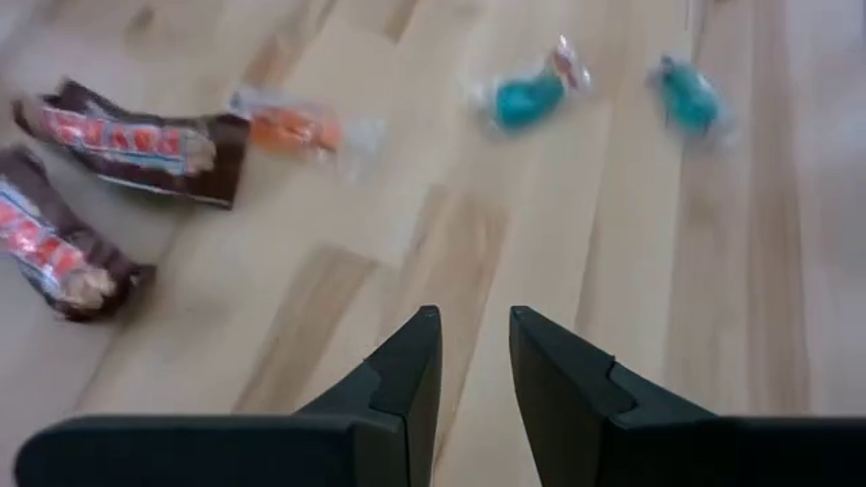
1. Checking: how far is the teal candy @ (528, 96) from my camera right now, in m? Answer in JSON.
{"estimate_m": 0.239}
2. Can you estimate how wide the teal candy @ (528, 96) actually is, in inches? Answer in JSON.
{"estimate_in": 1.0}
